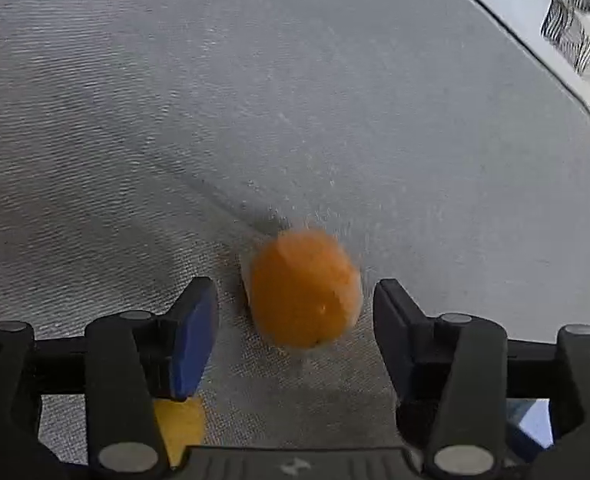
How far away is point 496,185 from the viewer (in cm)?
31.1

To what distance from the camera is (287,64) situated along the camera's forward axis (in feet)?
0.78

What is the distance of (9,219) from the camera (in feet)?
0.53

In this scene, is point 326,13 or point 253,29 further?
point 326,13

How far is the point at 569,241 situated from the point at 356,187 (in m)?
0.19

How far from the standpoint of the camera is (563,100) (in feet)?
1.23

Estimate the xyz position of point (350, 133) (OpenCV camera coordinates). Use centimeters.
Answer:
(2.5, -4.7, 25.2)

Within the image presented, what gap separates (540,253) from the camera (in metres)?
0.33

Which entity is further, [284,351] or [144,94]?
[284,351]

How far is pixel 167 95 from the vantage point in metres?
0.20

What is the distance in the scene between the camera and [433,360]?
10.2 cm

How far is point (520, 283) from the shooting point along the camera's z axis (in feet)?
1.02

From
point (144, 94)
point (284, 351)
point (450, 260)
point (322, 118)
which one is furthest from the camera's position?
point (450, 260)

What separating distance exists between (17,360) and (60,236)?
96 millimetres

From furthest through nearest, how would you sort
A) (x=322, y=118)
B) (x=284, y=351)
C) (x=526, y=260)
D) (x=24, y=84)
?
(x=526, y=260) → (x=322, y=118) → (x=284, y=351) → (x=24, y=84)

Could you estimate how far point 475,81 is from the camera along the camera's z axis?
12.38 inches

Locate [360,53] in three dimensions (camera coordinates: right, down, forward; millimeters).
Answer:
(32, -89, 264)

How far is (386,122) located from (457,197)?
58 mm

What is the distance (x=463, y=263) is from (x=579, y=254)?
12.6 cm

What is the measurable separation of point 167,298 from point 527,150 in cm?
24.8

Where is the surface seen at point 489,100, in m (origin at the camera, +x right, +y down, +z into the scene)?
(0.116, -0.081, 0.320)

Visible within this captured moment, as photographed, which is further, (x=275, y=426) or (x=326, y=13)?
(x=326, y=13)
